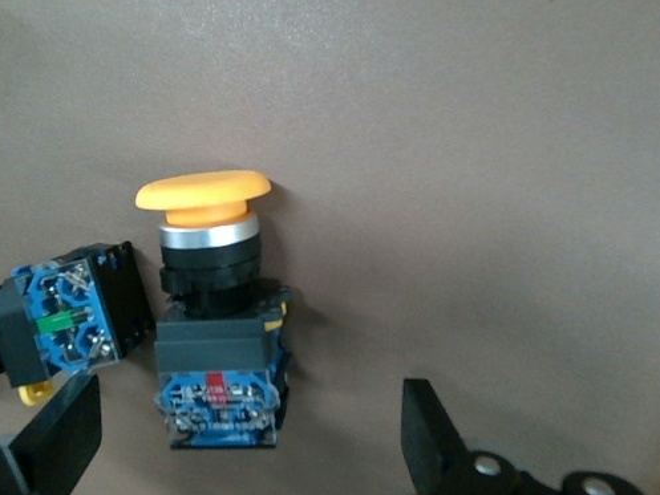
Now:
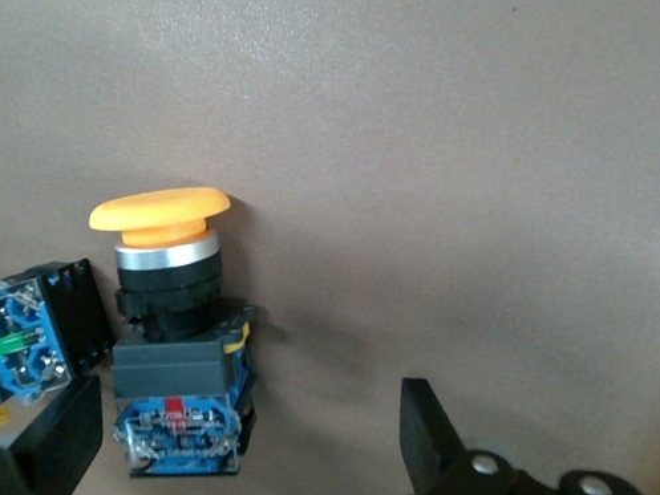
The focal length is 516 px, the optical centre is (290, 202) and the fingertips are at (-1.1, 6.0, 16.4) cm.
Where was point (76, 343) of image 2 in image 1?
[121, 321]
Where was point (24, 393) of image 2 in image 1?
[71, 369]
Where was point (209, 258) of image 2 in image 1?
[250, 238]
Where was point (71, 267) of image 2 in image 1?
[115, 249]
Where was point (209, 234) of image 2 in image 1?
[249, 215]
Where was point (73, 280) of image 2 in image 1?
[118, 262]
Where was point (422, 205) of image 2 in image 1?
[455, 190]
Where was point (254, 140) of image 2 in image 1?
[292, 125]
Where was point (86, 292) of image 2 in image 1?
[129, 274]
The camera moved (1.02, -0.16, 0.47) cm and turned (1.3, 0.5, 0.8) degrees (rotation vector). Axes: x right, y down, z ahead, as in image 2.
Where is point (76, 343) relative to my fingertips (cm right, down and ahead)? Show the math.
In image 1: (121, 321)
Lens distortion: small
Corrected for the turn = (121, 321) rotated by (-1.3, -0.5, -0.8) degrees = (117, 336)
Shift in x = 117 − 76 = 41 px
Pixels from centre = 117 − 290 = -173 px
Depth = (focal length × move right − pixels from centre × move ahead) ÷ shift = (516 × 1.02 − (-173) × 0.47) ÷ 41 = (526.32 − (-81.31)) ÷ 41 = 607.63 ÷ 41 = 14.8 cm
Right of the camera = (x − centre x) × depth ÷ focal length = (76 − 290) × 14.8 ÷ 516 = -6.1 cm
Down from the camera = (y − centre y) × depth ÷ focal length = (343 − 202) × 14.8 ÷ 516 = 4.0 cm
From the fingertips = (right, down, depth) − fingertips = (-6.1, 4.0, 14.8) − (-1.1, 6.0, 16.4) = (-5.0, -2.0, -1.6) cm
If I closed now, would that point be between the fingertips? no
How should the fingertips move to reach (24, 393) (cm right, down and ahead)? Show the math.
In image 1: (71, 369)
Lens distortion: small
Corrected for the turn = (71, 369) rotated by (-1.3, -0.5, -0.8) degrees = (66, 386)
Shift in x = 66 − 24 = 42 px
Pixels from centre = 66 − 290 = -224 px
Depth = (focal length × move right − pixels from centre × move ahead) ÷ shift = (516 × 1.02 − (-224) × 0.47) ÷ 42 = (526.32 − (-105.28)) ÷ 42 = 631.6 ÷ 42 = 15.0 cm
Right of the camera = (x − centre x) × depth ÷ focal length = (24 − 290) × 15.0 ÷ 516 = -7.7 cm
Down from the camera = (y − centre y) × depth ÷ focal length = (393 − 202) × 15.0 ÷ 516 = 5.6 cm
From the fingertips = (right, down, depth) − fingertips = (-7.7, 5.6, 15.0) − (-1.1, 6.0, 16.4) = (-6.6, -0.4, -1.4) cm
If I closed now, would that point be between the fingertips? no
